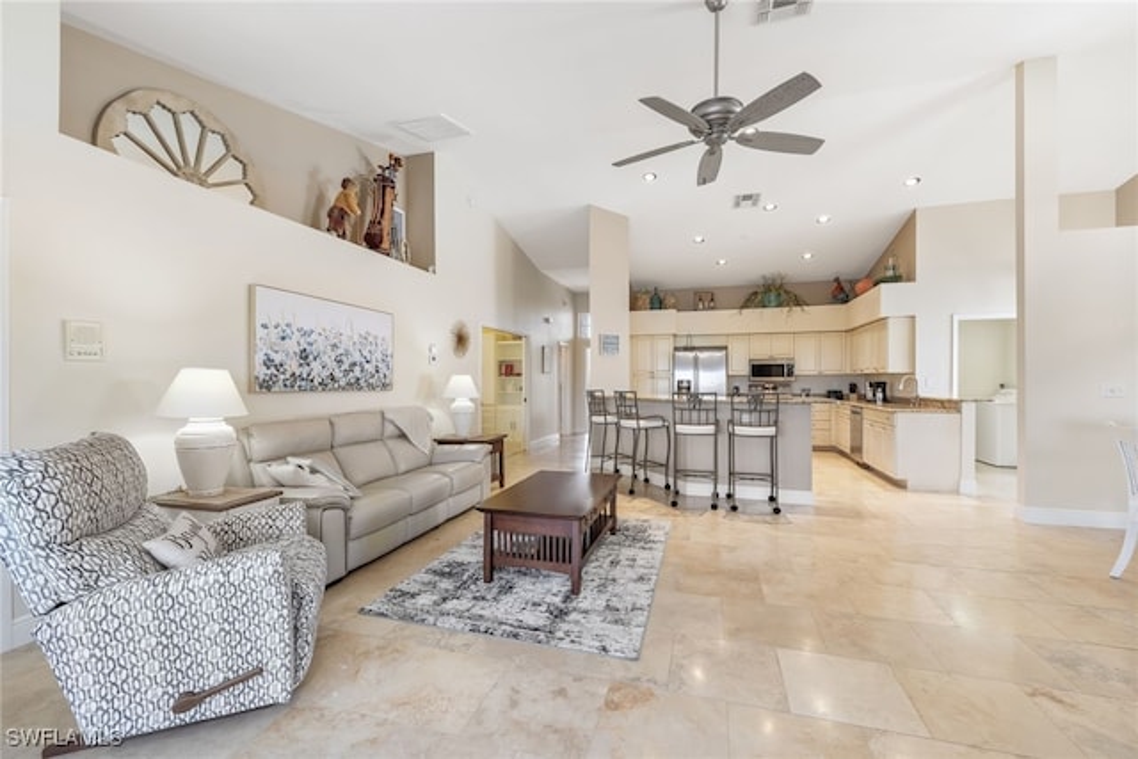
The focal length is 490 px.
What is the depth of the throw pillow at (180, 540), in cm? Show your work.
Edges: (160, 564), (207, 526)
Physical size ≈ 23.9 cm
Size in the image = √((207 − 160)² + (564 − 526)²) = 60 px
Distance from the camera = focal length × physical size / size in the image = 490 × 23.9 / 60 = 195.2 cm
